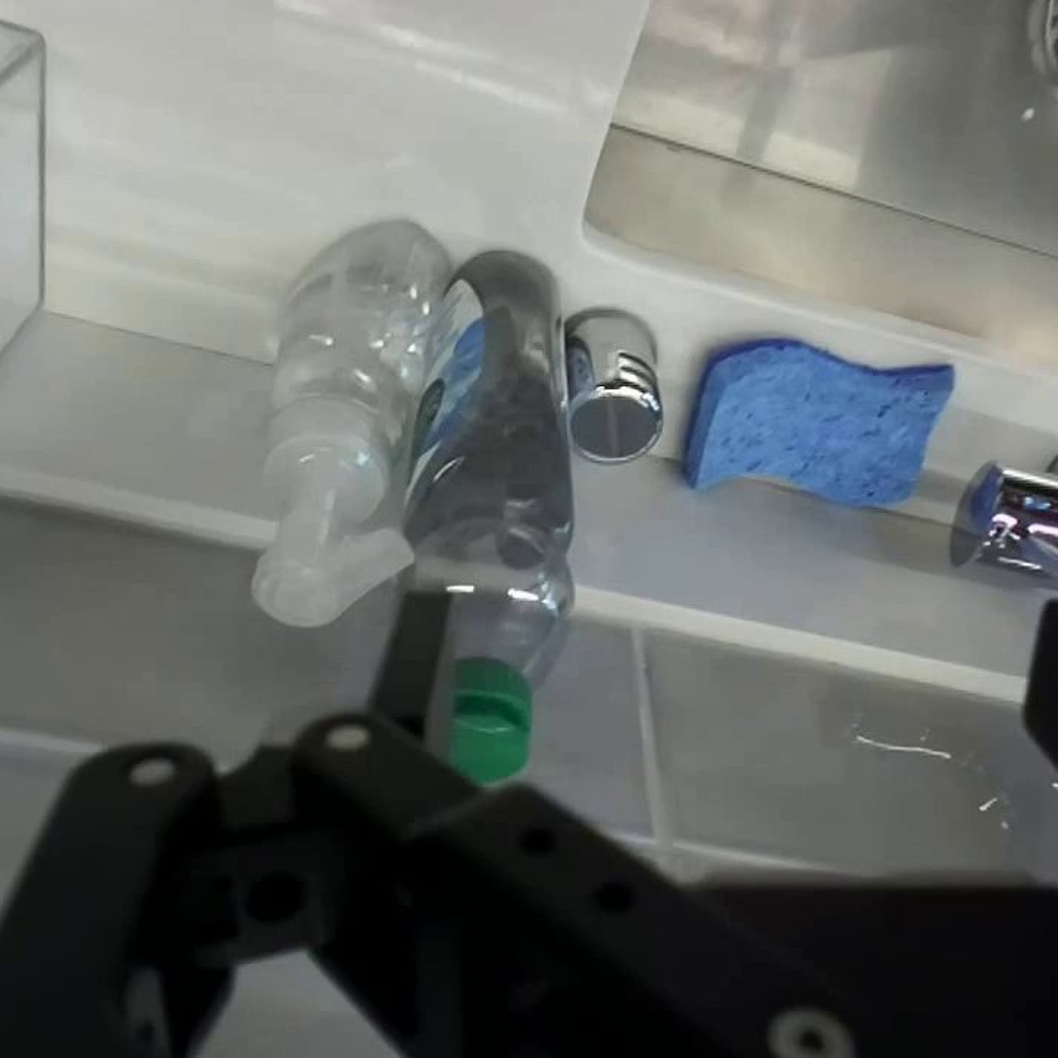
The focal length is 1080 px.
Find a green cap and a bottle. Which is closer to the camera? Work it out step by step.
Green cap: at (490, 747), depth ≈ 28.4 cm
Bottle: at (365, 291), depth ≈ 40.3 cm
Compare the depths: 28.4 < 40.3
Answer: green cap
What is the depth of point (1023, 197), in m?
0.608
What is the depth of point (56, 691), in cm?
33.3
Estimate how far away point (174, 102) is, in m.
0.396
